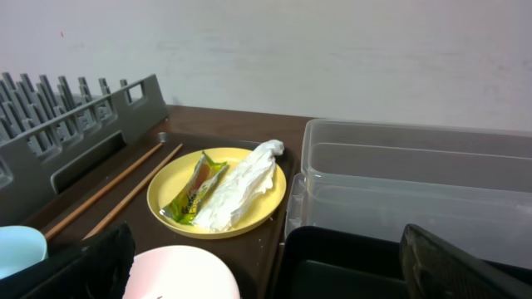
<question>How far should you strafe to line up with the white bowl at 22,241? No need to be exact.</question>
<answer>I'd say 9in to the left.</answer>
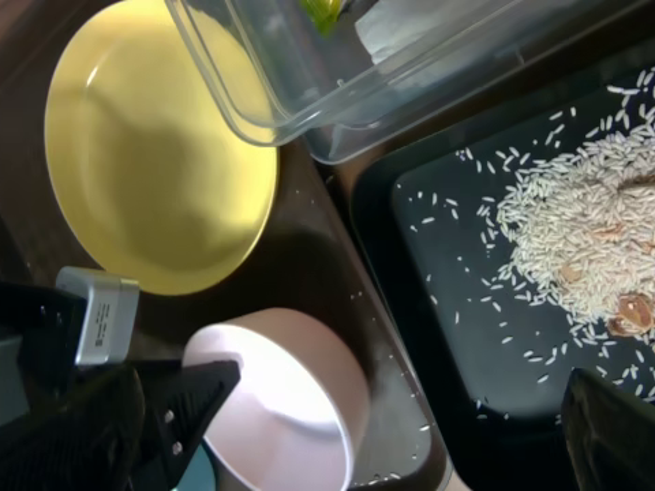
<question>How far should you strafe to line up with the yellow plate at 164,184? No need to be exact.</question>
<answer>I'd say 5in to the left.</answer>
